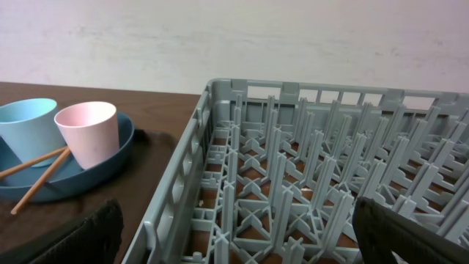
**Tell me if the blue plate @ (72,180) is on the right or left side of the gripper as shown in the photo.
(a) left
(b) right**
a

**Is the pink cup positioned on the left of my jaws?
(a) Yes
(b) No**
a

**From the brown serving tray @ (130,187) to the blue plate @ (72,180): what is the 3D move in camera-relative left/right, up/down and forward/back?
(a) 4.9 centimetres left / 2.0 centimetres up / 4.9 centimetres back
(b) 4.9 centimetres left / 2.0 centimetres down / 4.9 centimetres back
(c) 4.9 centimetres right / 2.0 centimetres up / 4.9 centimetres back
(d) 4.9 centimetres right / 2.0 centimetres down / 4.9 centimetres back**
a

